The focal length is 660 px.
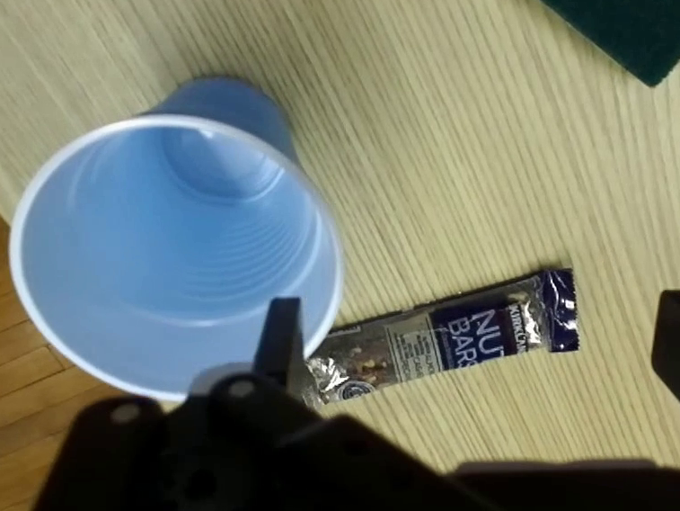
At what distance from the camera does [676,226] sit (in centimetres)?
33.0

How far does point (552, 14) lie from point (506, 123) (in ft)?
0.163

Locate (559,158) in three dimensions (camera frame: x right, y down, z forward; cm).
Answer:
(10.4, -4.6, 30.9)

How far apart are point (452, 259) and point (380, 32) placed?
0.117m

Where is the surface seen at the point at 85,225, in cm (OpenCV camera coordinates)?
(-8.0, -1.0, 20.8)

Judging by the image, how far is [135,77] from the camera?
278mm

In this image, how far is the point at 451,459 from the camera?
1.284ft

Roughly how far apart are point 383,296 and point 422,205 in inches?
2.09

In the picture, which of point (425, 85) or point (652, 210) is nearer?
point (425, 85)

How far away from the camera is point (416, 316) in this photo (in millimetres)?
334

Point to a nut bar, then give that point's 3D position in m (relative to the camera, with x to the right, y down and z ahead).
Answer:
(463,336), at (0.061, 0.040, 0.326)

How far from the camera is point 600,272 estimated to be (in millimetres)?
340

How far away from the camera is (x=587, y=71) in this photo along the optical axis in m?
0.290

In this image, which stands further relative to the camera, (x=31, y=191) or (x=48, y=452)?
(x=48, y=452)

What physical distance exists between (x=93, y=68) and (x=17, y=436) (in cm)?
119.1

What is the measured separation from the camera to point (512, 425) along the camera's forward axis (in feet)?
1.258

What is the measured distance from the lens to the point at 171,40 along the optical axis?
0.272 meters

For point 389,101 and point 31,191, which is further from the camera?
point 389,101
